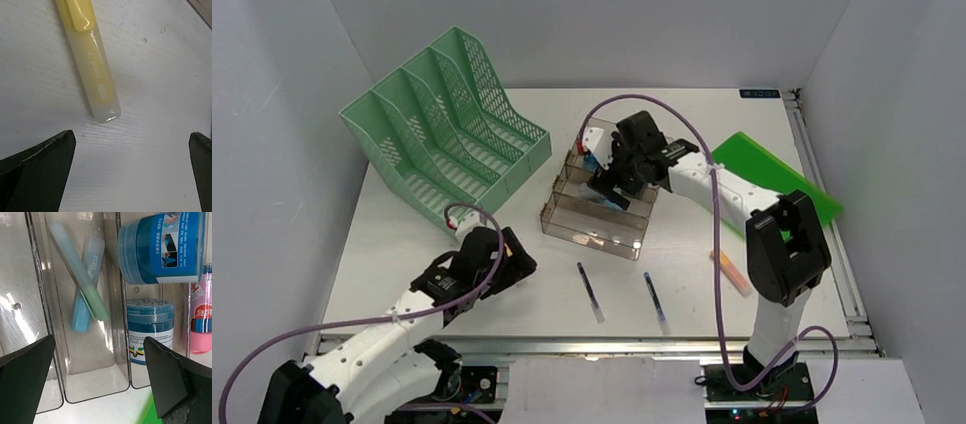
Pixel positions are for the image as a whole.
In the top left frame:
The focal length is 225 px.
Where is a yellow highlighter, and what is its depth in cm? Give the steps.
Position in the image: (89, 58)
Edges: (71, 48), (101, 40)
Apparent size = sqrt((101 - 71)^2 + (48 - 40)^2) = 31 px
Real size: about 2.3 cm
Depth = focal length * real size / apparent size = 225 * 2.3 / 31 = 16.7 cm
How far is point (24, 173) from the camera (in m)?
0.09
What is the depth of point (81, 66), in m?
0.17
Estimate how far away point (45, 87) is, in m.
0.17
